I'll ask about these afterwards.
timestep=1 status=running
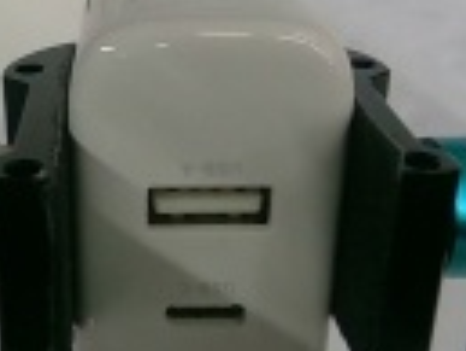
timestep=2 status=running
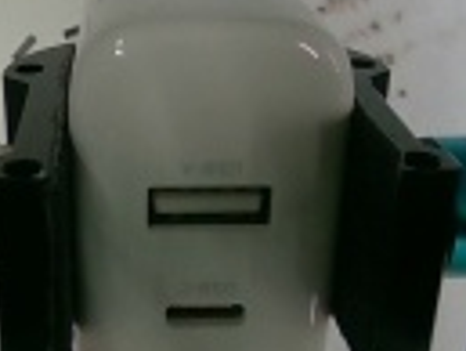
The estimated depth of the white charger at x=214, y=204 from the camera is 0.094 m.
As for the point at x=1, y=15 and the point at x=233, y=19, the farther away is the point at x=1, y=15.
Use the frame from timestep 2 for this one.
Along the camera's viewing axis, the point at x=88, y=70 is 0.088 m out.
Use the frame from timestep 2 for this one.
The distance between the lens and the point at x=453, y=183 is 0.086 m.
